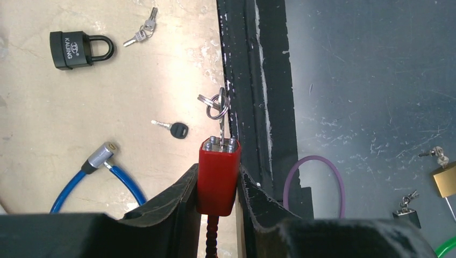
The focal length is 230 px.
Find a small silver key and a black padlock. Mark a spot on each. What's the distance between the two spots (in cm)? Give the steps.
Small silver key: pixel (140, 37), depth ≈ 38.1 cm
Black padlock: pixel (70, 43), depth ≈ 35.3 cm
Offset in the image plane ≈ 9.9 cm
Depth offset = 38.1 − 35.3 = 2.8 cm
Total distance = √(offset in the image plane² + depth offset²) = √(9.9² + 2.8²) = 10.3 cm
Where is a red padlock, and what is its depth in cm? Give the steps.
Pixel: (219, 165)
Edges: (215, 215), (220, 145)
Span in the image = √((220 − 215)² + (215 − 145)²) = 70 px
Physical span ≈ 3.3 cm
Depth = focal length × physical span / span in the image = 230 × 3.3 / 70 = 10.8 cm
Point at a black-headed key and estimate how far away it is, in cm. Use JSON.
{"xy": [178, 128], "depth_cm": 38.6}
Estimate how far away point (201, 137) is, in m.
0.395
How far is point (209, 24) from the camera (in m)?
0.390
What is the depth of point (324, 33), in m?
0.393
